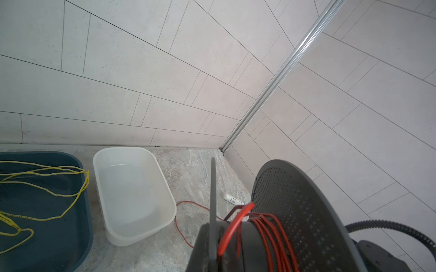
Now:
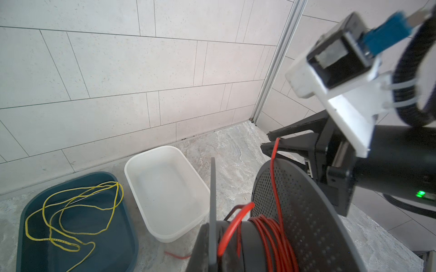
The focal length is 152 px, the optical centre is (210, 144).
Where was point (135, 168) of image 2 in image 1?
[104, 160]
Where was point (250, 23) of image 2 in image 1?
[242, 75]
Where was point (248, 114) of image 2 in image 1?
[219, 143]
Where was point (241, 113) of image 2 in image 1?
[214, 141]
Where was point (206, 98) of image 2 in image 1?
[190, 117]
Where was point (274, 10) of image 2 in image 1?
[261, 74]
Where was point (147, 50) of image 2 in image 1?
[157, 60]
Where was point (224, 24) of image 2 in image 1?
[225, 67]
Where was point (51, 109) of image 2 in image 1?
[33, 71]
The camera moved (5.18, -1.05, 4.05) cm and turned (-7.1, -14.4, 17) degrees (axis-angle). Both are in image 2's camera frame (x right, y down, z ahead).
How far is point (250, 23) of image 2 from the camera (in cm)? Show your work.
Match in image 1: (242, 75)
Lens distortion: small, but non-square pixels can throw off triangulation
Depth ≈ 51.0 cm
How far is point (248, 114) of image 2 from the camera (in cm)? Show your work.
Match in image 1: (219, 143)
Lens distortion: small
With the camera's turn undone = (219, 143) rotated by (7.1, 14.4, -17) degrees = (255, 115)
Shift in x = 255 - 248 = 7 px, too small to triangulate
Depth ≈ 83.0 cm
